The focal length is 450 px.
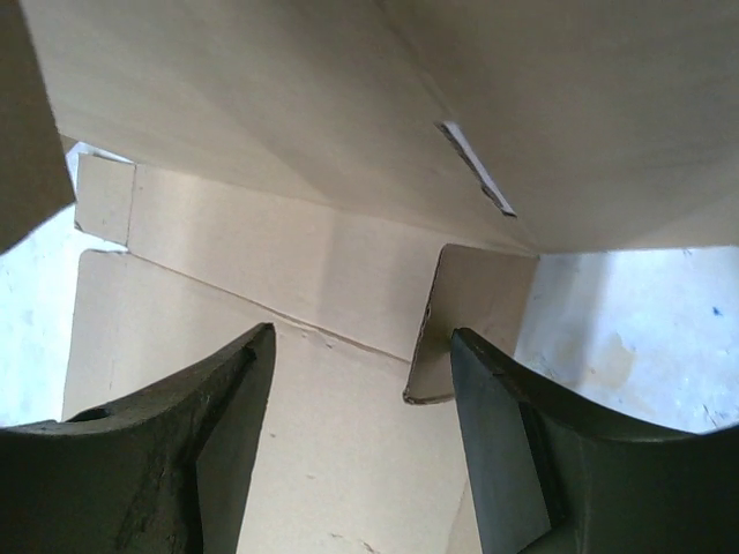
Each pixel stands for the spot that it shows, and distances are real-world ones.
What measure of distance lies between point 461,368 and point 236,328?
0.157 m

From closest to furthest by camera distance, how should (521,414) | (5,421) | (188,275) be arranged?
(521,414) → (188,275) → (5,421)

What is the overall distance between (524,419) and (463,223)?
0.102 meters

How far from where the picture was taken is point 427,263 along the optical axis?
198mm

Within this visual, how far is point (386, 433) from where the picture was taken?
211 mm

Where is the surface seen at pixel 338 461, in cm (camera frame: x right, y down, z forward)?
(-1.5, 9.0, 22.5)

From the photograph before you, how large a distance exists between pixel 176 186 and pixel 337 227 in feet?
0.399

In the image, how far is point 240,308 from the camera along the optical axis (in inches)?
9.97

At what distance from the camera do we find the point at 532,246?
17.5cm

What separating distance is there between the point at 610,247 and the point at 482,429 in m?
0.089

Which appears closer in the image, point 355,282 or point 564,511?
point 564,511

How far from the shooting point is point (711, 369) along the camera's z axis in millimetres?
150

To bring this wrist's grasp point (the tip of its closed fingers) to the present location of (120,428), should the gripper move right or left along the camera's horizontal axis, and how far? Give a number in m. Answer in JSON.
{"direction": "left", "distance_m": 0.031}

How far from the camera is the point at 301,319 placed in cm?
23.3

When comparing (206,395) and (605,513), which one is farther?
(206,395)

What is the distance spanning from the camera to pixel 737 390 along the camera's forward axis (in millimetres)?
147

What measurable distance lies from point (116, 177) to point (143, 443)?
0.967 feet

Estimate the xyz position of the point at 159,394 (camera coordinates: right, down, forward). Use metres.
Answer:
(-0.041, 0.022, 0.088)

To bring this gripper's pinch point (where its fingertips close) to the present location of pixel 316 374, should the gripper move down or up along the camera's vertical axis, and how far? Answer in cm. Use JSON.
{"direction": "down", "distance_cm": 2.7}

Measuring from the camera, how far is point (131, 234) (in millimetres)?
299

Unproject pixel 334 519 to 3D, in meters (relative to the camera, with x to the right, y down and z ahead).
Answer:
(-0.018, 0.121, 0.227)

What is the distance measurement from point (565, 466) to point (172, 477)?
61 millimetres

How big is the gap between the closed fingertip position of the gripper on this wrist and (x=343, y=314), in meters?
0.072

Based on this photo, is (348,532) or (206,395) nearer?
(206,395)

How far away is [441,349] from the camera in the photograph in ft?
0.486

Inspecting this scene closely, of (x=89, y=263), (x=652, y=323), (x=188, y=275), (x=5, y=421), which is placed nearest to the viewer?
(x=652, y=323)

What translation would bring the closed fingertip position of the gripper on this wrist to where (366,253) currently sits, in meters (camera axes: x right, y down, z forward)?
(0.002, -0.033, 0.064)
